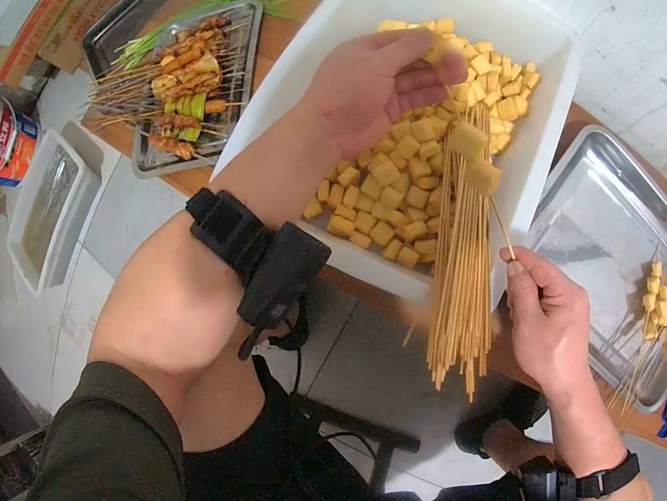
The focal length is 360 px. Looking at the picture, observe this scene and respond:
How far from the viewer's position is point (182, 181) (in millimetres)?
493

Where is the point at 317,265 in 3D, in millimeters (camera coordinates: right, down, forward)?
(-11, 10, 238)

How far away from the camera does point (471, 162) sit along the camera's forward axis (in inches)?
10.26

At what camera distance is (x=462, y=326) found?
0.989 ft

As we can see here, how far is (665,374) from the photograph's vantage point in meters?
0.357

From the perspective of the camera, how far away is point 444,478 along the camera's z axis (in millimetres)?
664

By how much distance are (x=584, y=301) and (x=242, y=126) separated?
0.372 metres

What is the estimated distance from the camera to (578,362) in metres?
0.220

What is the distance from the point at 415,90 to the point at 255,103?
183mm

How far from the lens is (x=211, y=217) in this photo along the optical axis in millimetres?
227

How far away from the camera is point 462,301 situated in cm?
31.1

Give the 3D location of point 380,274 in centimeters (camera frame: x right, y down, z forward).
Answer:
(4.5, 2.3, 34.0)

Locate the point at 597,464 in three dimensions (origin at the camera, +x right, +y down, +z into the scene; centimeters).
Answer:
(20.9, 18.1, 19.2)

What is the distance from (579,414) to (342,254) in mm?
262

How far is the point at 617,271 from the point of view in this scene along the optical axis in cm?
41.3

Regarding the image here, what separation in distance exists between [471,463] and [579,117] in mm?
768
